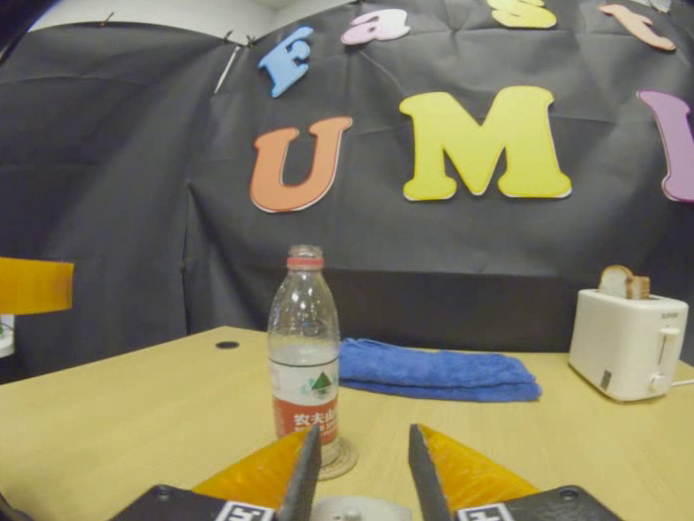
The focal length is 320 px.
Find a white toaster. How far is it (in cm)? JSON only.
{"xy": [628, 329], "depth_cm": 31.6}
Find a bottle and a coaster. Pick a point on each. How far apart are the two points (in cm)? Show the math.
Bottle: pixel (302, 317), depth ≈ 24.2 cm
Coaster: pixel (347, 458), depth ≈ 28.0 cm
Gap in the image plane ≈ 17.1 cm
Depth gap = 28.0 − 24.2 = 3.8 cm
Straight-line distance = √(gap in the image plane² + depth gap²) = √(17.1² + 3.8²) = 17.5 cm
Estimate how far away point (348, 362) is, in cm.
52.1
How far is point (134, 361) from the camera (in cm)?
52.9
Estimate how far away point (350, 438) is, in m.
0.325
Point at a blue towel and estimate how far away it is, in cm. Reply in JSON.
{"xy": [381, 368], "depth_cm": 49.1}
